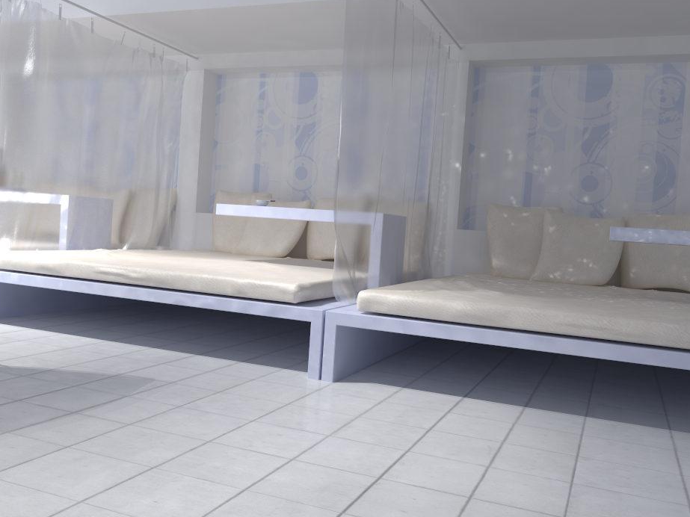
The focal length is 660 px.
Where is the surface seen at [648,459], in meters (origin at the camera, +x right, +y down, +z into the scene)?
(0.95, 0.63, 2.06)

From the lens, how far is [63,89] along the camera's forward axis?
13.9ft

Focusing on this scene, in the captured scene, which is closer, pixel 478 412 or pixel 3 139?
pixel 478 412

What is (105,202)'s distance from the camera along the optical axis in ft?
15.3

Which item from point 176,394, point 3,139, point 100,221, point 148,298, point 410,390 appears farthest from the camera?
point 100,221

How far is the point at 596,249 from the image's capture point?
4.09 m

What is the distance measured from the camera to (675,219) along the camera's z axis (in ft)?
13.3

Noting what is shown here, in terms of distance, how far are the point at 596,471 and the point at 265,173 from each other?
4.02 meters

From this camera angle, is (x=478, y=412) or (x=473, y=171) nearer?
(x=478, y=412)

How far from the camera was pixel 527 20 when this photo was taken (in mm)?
4014

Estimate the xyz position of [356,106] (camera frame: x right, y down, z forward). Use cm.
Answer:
(5, -68, 295)

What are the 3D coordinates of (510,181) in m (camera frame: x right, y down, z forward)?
(1.18, -0.55, 4.69)

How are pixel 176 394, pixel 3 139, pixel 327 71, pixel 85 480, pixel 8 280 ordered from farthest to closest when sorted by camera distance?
pixel 327 71, pixel 3 139, pixel 8 280, pixel 176 394, pixel 85 480

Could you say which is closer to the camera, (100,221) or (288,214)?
(288,214)

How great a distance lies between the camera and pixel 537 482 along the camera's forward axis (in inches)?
71.1

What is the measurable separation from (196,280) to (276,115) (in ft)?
8.71

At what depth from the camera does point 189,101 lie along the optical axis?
5505mm

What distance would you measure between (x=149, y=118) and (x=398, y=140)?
2.32 meters

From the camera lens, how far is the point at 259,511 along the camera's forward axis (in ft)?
4.99

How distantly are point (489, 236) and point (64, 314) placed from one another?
9.12ft

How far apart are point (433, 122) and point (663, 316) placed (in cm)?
206

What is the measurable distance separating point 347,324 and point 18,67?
264cm

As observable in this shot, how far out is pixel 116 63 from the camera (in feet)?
15.3
